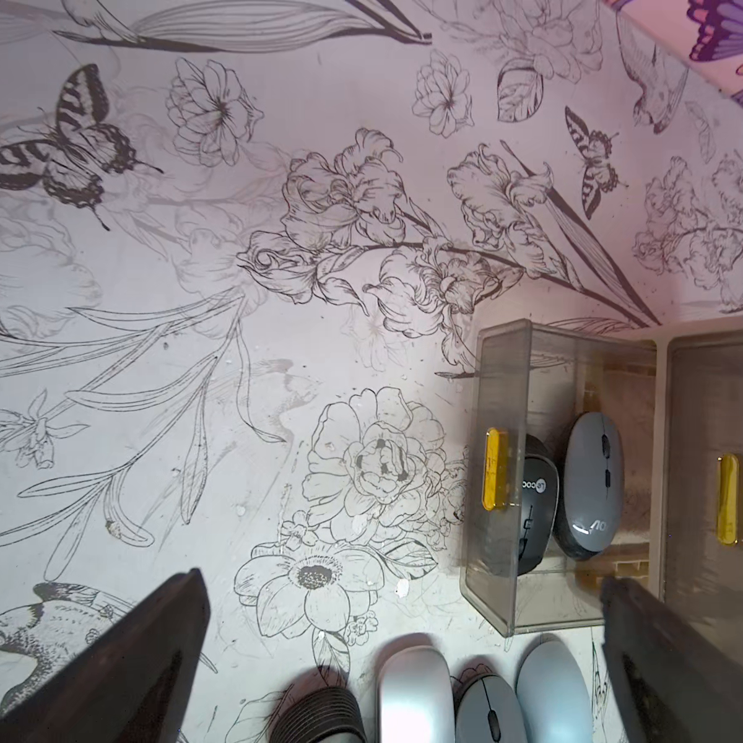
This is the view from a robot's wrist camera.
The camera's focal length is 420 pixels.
<question>The glossy dark grey oval mouse @ (488, 708): lateral and vertical shift needed to align the TCP? Roughly is fine.</question>
<answer>61 millimeters right, then 259 millimeters down</answer>
<question>how far is the glossy dark grey oval mouse @ (488, 708) in front of gripper along the direction its pointing
Roughly is fine.</question>
<answer>Around 103 millimeters</answer>
